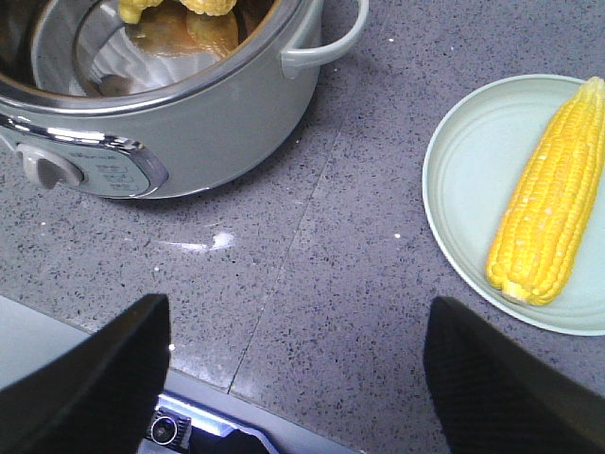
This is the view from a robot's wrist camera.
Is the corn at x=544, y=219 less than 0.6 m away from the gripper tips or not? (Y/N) Y
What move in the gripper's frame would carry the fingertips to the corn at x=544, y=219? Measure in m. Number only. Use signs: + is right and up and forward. 0.157, -0.043, 0.184
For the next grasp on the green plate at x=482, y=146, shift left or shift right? right
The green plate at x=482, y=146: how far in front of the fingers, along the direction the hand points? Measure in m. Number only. 0.261
